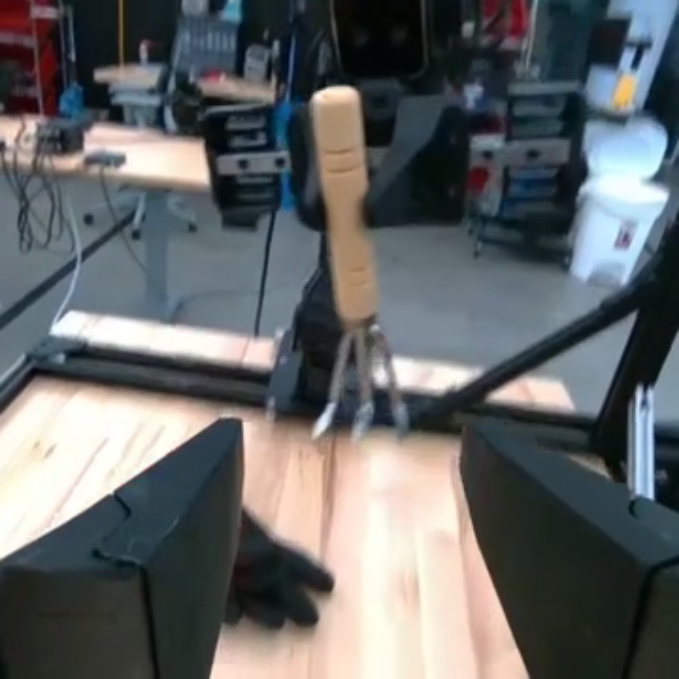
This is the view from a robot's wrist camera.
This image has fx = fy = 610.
Prompt: If you slide a sheet of paper up over the printed photo from its bottom edge, which of the glove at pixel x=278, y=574 or the pale wooden handle gets hidden first?
Response: the glove

Prompt: In image coordinates where y increases downward, which object has the bigger y value: the glove or the pale wooden handle?
Response: the glove

Prompt: If a point cloud filter discards everything beyond a cutoff distance, which of the pale wooden handle or the glove could survive while the other is cut?
Response: the pale wooden handle

